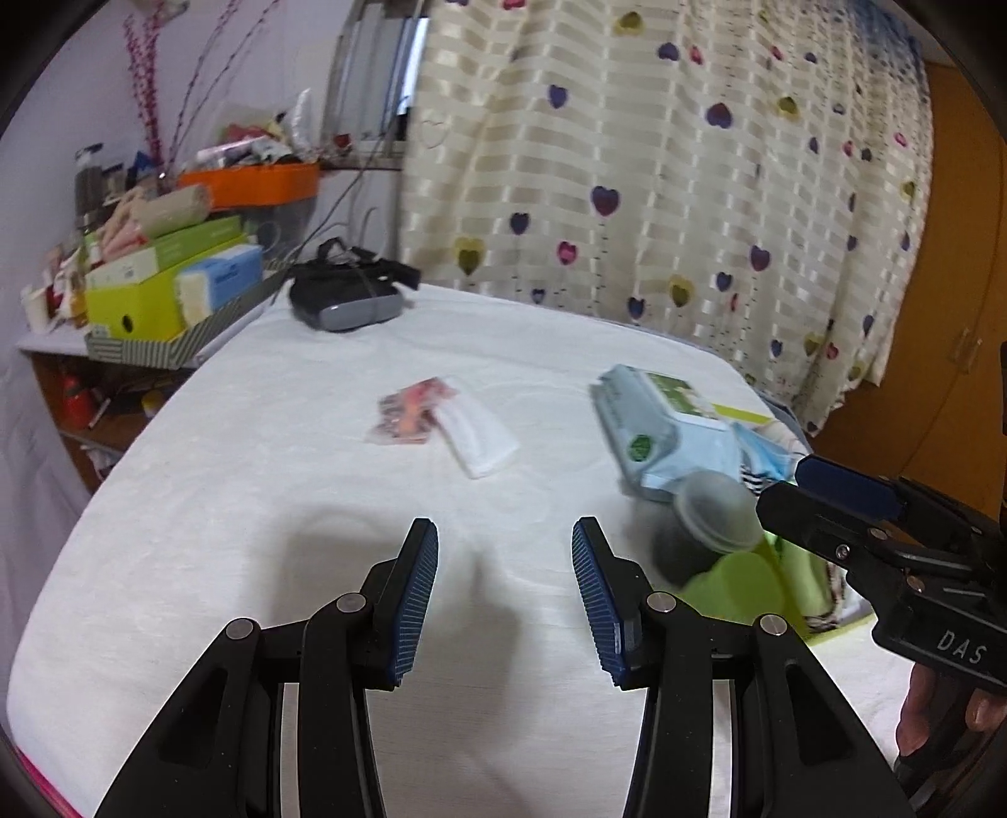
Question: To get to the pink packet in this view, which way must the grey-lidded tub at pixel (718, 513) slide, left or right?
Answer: left

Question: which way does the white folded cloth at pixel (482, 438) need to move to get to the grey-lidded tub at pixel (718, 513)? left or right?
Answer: right

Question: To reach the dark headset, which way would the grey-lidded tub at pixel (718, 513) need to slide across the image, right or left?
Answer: left

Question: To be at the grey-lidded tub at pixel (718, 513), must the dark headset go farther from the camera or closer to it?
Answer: closer

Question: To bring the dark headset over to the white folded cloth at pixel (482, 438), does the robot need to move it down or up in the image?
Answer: down

